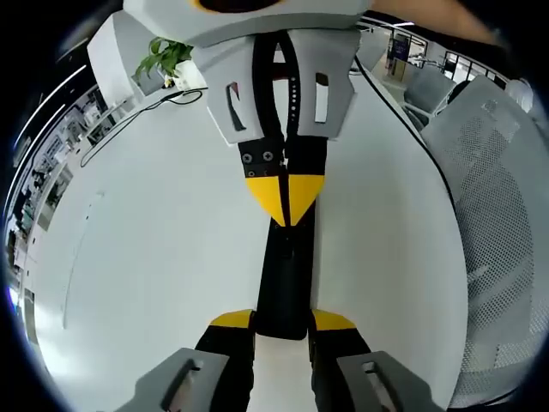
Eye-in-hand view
<question>How far from the black remote control located at column 285, row 279 is the white table located at column 154, row 257 in inches? Return JSON.</question>
<answer>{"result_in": 5.6}</answer>
<question>I need to know if the black remote control located at column 285, row 279 is closer than 9.1 inches to the camera. Return JSON.</question>
<answer>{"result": true}</answer>
<question>What distance separates the white table located at column 154, row 257 from the camera in inches? Return JSON.</question>
<answer>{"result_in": 6.1}</answer>
<question>In this picture, how far from the camera is pixel column 226, row 76 in inches? Return JSON.</question>
<answer>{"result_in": 2.6}</answer>
<question>Which has the larger depth value, pixel column 207, row 212 or pixel column 346, row 69? Return JSON.</question>
<answer>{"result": "pixel column 207, row 212"}</answer>
<question>Pixel column 154, row 144 farther than pixel column 381, row 144 by in inches? Return JSON.</question>
<answer>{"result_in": 2.0}</answer>
<question>I want to know how far pixel column 246, row 207 is from the camera. Give it in inches. Return JSON.</question>
<answer>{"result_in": 7.1}</answer>
